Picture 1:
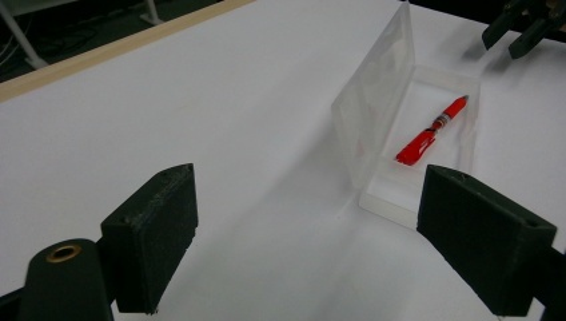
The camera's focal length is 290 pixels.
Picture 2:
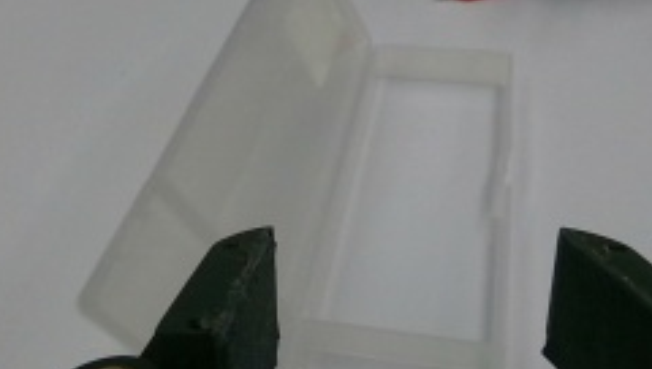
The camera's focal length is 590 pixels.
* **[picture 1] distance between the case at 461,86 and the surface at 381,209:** 22 centimetres
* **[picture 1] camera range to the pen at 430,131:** 28 centimetres
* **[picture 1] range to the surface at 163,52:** 39 centimetres
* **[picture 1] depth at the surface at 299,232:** 22 centimetres
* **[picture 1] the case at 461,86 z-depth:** 34 centimetres
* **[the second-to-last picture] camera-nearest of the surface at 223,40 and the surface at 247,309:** the surface at 247,309
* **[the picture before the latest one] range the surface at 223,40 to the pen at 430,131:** 30 centimetres
